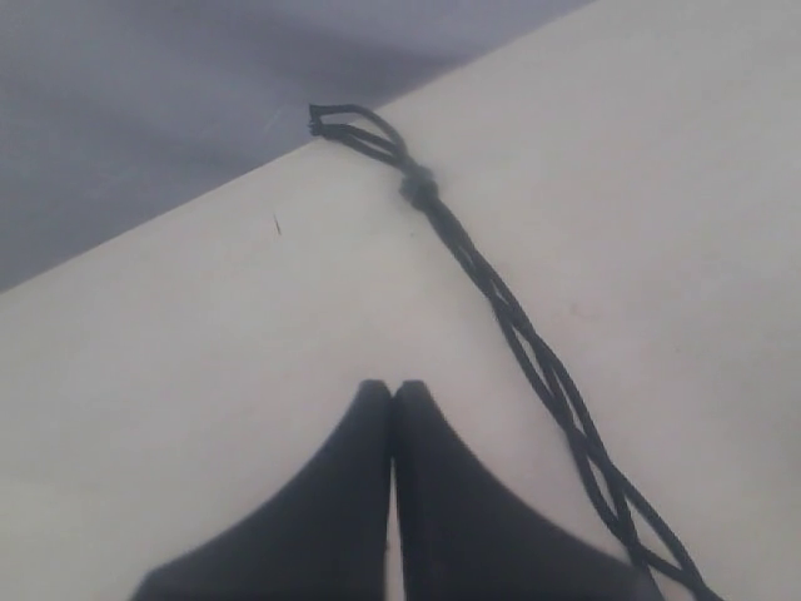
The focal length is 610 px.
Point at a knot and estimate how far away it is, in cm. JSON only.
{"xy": [418, 188], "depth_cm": 52.5}
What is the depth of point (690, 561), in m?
0.33
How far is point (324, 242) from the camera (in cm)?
52.0
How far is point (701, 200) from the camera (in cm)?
47.0
